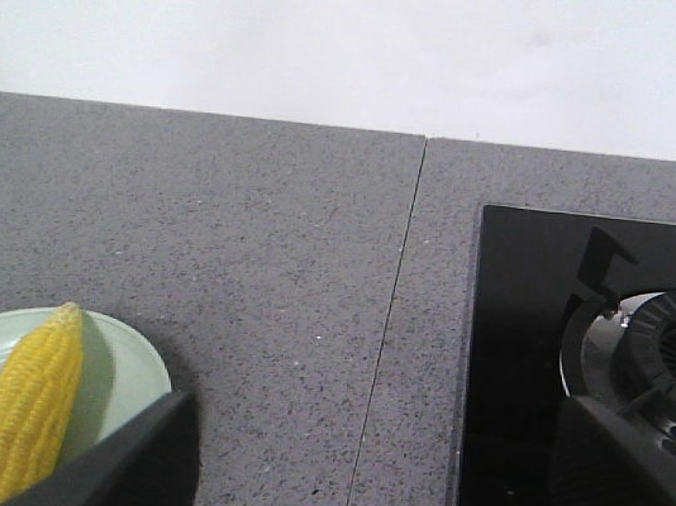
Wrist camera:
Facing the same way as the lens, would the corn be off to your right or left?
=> left
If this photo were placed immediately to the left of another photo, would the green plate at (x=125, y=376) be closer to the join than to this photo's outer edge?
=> no
